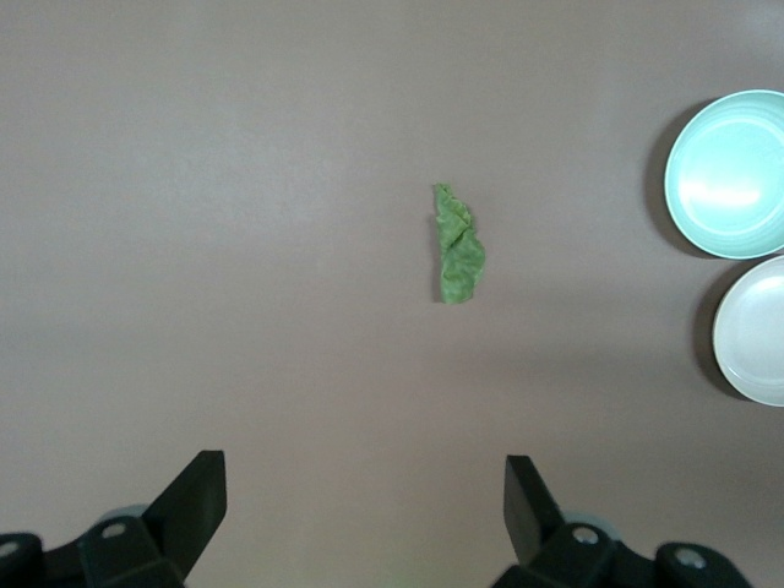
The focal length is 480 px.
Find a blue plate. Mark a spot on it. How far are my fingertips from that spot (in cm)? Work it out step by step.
Where the fingertips would meet: pixel (366, 478), depth ≈ 16.4 cm
Blue plate: pixel (725, 164), depth ≈ 58.6 cm
Ahead = object depth − fingertip depth = 58.6 − 16.4 = 42.2 cm
Right of the fingertips ≈ 42.2 cm
Down from the fingertips ≈ -23.0 cm
Straight-line distance = √(ahead² + right² + down²) = √(42.2² + 42.2² + (-23.0)²) = 64.0 cm
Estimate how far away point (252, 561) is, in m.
0.688
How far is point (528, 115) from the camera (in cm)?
58.9
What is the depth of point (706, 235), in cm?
59.1
